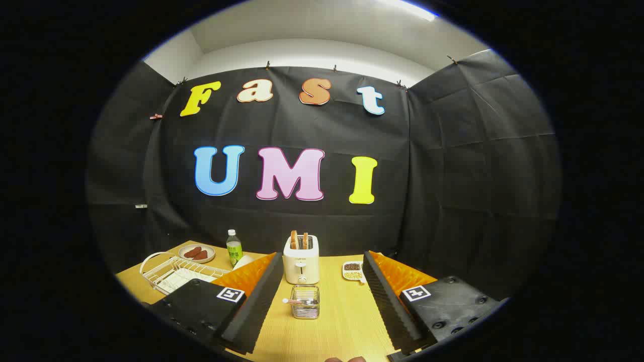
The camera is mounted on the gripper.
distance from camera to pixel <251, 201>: 777 millimetres
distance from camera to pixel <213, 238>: 738 millimetres
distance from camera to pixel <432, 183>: 864 millimetres
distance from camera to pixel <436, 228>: 779 millimetres
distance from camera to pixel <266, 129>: 808 millimetres
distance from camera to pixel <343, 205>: 879 millimetres
